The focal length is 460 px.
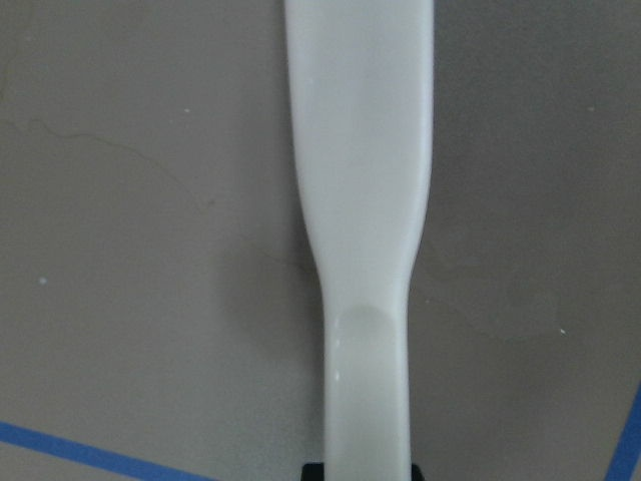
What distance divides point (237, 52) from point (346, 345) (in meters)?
0.119

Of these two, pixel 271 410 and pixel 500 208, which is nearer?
pixel 500 208

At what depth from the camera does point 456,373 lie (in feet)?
0.631

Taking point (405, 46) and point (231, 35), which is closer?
point (405, 46)

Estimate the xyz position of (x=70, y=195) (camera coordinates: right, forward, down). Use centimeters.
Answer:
(-10.7, 19.8, -1.8)

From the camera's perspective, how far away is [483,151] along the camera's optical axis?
17.8 cm

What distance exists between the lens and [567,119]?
17.3 cm

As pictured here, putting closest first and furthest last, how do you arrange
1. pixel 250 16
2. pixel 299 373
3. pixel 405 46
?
1. pixel 405 46
2. pixel 250 16
3. pixel 299 373

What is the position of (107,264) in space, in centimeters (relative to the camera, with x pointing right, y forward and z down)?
(-9.3, 20.1, 1.1)

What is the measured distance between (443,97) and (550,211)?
6.0 centimetres

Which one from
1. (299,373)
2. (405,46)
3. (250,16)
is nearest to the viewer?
(405,46)

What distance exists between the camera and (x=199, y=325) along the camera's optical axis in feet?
0.659

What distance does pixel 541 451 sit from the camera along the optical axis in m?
0.194

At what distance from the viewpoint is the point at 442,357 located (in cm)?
19.2

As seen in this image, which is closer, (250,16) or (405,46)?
(405,46)

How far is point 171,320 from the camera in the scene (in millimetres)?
202

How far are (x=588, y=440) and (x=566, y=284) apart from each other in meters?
0.068

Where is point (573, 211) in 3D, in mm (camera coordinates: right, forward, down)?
(97, 178, -10)

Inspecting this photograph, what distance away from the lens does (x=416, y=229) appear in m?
0.158

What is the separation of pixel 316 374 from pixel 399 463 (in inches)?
2.33

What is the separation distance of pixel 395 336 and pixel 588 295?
3.41 inches

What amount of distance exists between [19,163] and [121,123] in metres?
0.050

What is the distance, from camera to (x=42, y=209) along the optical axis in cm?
20.0
